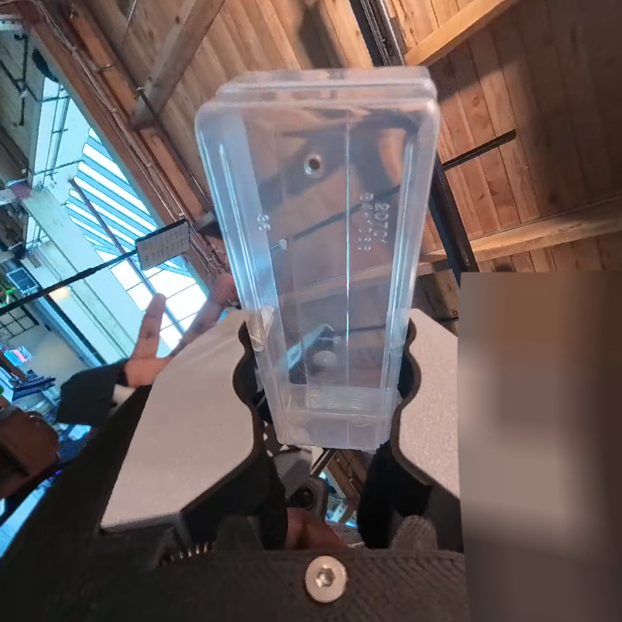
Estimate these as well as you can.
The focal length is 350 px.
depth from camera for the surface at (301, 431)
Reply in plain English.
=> Roughly 0.14 m.
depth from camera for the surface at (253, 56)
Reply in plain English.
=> Roughly 3.09 m.
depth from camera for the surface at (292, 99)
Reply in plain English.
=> Roughly 0.08 m.
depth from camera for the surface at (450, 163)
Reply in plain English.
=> Roughly 2.43 m.
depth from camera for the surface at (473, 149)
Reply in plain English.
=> Roughly 2.33 m.
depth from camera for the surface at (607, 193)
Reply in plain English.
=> Roughly 2.01 m.
